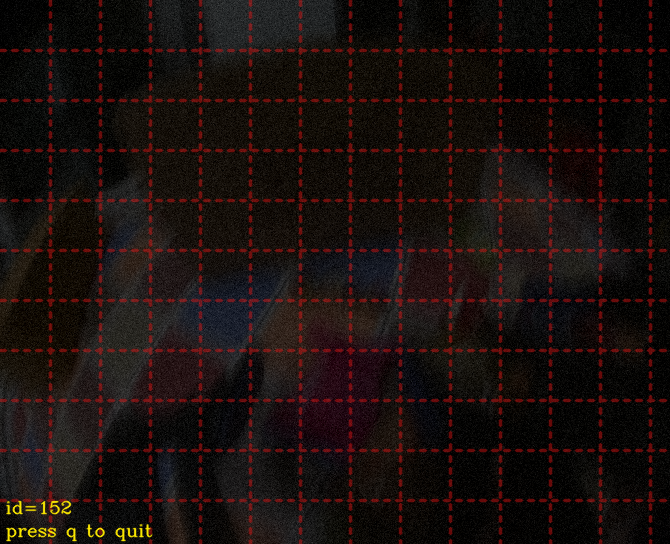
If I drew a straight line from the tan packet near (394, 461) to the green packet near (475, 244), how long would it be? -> 17 centimeters
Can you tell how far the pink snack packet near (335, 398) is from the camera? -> 11 centimeters
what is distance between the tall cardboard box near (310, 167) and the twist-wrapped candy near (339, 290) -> 8 centimeters
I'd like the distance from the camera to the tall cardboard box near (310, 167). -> 13 centimeters
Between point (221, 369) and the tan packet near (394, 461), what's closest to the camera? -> The tan packet near (394, 461)
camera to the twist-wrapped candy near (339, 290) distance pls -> 16 centimeters
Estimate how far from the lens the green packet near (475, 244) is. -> 18 centimeters
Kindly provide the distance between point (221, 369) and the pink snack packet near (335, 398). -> 8 centimeters
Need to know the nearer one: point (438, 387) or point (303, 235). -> Point (438, 387)
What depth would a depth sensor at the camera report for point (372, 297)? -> 16 centimeters
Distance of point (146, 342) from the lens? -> 16 centimeters
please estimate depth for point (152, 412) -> 13 centimeters
